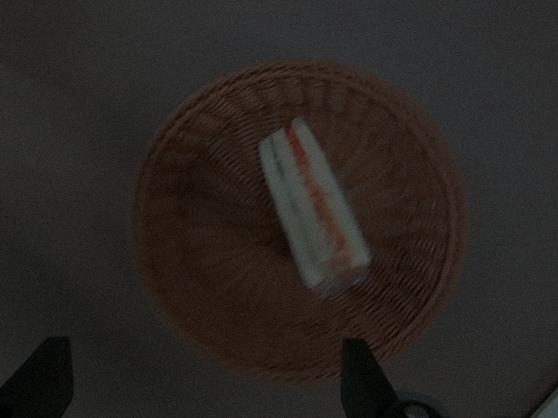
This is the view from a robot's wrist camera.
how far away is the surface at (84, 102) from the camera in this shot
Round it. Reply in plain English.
Its depth is about 43 cm.

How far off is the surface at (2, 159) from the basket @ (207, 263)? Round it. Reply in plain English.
The distance is about 24 cm.

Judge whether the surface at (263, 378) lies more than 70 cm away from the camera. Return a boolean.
false

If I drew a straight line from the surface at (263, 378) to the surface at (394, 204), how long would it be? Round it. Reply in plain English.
Roughly 20 cm in a straight line.

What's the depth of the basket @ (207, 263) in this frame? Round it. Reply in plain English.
45 cm.

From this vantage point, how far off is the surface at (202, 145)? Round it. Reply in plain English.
The camera is 43 cm from the surface at (202, 145).

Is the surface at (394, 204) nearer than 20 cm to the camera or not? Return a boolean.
false

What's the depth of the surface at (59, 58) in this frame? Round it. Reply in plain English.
Depth: 42 cm.

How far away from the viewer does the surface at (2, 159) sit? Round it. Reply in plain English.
It's about 45 cm away.

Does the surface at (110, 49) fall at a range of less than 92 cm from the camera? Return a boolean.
true

